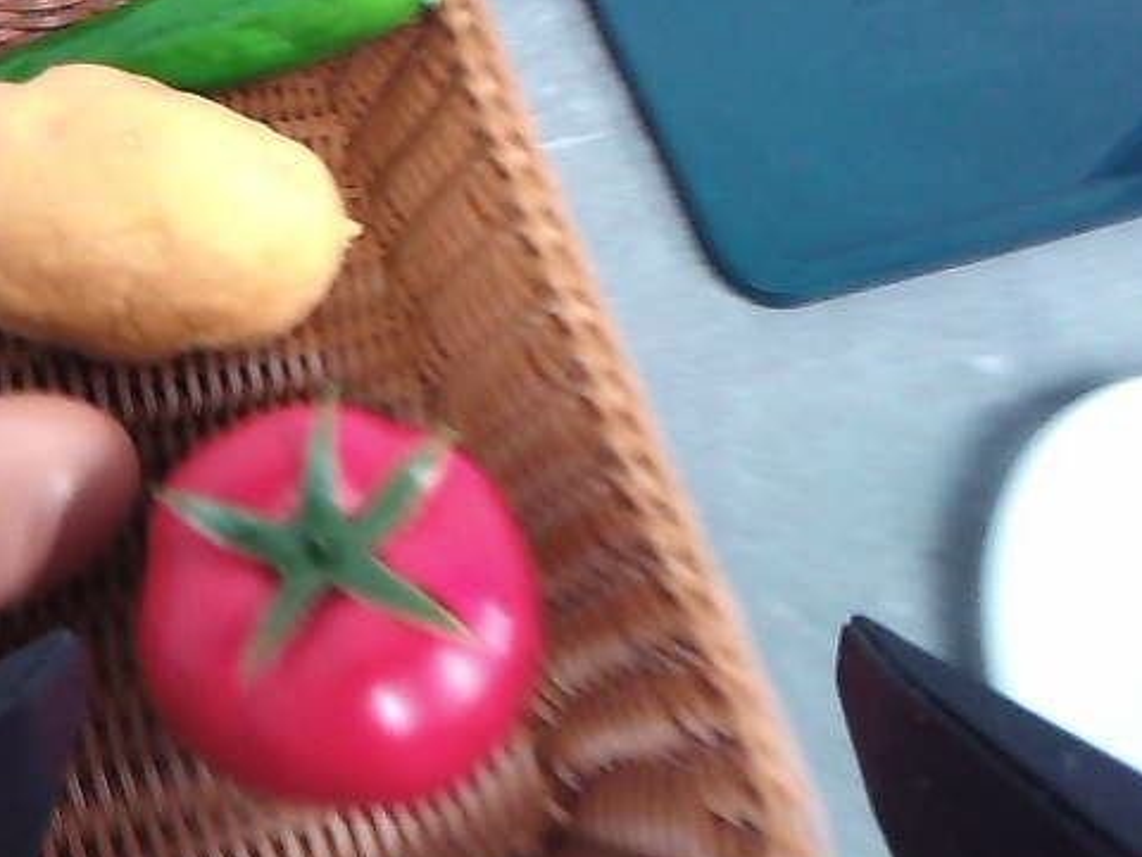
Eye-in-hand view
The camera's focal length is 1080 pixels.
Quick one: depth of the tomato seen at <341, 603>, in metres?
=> Around 0.196 metres.
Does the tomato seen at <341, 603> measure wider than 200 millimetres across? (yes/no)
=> No.
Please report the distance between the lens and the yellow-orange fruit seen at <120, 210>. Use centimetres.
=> Around 23.2 centimetres.
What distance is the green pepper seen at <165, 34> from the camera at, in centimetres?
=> Around 27.9 centimetres.
